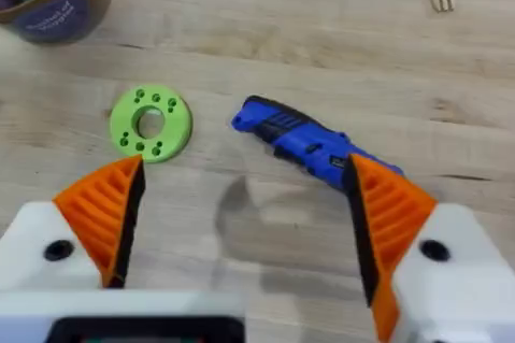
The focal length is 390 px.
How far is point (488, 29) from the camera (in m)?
0.446
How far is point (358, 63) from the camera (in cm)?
45.1
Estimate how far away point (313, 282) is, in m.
0.418
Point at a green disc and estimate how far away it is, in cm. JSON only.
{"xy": [149, 97], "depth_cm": 44.0}
